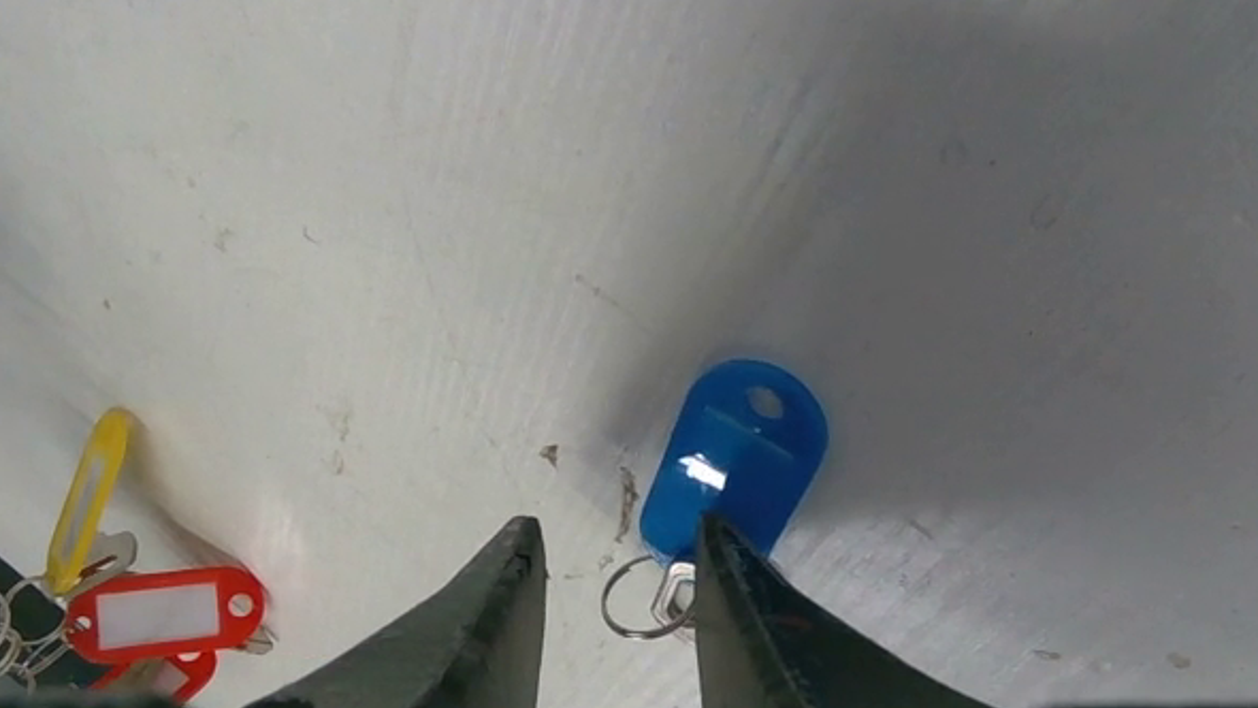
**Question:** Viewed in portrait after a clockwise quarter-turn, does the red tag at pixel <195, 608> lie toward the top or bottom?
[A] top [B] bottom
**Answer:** [A] top

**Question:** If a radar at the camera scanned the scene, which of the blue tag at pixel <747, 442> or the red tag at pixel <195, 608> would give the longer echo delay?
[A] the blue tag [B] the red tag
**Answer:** [B] the red tag

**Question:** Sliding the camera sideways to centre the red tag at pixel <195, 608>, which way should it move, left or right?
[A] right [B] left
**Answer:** [B] left

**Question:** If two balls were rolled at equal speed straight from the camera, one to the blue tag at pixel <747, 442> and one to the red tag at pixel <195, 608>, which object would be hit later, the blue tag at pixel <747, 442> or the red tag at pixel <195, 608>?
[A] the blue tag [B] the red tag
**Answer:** [B] the red tag

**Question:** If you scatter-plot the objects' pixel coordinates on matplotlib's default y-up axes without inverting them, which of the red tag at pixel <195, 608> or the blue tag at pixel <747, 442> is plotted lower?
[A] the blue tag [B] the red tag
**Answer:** [A] the blue tag

